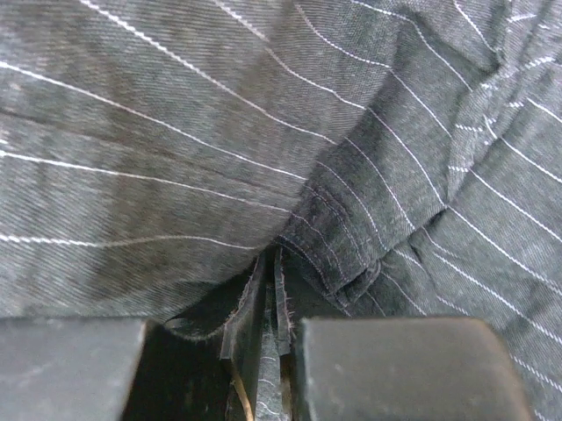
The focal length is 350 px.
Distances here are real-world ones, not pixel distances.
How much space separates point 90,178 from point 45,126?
12 mm

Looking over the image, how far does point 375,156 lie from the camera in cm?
12.6

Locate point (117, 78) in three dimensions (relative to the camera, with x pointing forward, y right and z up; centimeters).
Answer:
(7.0, -3.4, 2.7)

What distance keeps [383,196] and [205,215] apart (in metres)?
0.065

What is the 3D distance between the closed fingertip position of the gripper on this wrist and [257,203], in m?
0.048

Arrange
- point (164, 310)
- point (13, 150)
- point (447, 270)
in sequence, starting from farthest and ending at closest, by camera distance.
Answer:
point (447, 270) → point (164, 310) → point (13, 150)

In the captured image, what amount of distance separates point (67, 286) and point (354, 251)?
0.090 m

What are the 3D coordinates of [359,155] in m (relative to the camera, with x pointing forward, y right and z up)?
(0.127, 0.028, 0.021)

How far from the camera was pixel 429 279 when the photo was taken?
0.121 m

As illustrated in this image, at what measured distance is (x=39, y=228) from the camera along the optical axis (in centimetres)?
6.6

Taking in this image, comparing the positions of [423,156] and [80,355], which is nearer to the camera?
[80,355]

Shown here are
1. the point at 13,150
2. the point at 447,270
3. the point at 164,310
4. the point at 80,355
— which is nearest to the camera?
the point at 80,355

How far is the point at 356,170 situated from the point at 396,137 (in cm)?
1.8

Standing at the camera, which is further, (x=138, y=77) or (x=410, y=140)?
(x=410, y=140)

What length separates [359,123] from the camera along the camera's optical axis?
12.6 centimetres

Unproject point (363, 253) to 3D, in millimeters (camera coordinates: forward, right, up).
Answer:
(126, 29, -15)

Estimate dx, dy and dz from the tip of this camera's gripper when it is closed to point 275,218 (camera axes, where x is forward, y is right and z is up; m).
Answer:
(-0.036, 0.003, 0.017)

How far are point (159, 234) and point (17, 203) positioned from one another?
30 mm

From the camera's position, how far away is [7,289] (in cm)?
6.8

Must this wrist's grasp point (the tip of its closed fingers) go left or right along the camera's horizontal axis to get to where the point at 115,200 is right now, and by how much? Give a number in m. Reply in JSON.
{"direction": "left", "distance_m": 0.031}

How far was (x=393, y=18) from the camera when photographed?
113mm

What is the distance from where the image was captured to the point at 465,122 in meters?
0.120

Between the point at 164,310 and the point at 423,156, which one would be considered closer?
the point at 164,310

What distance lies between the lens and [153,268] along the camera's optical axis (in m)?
0.087

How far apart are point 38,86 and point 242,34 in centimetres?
4.5

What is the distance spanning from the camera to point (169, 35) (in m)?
0.071
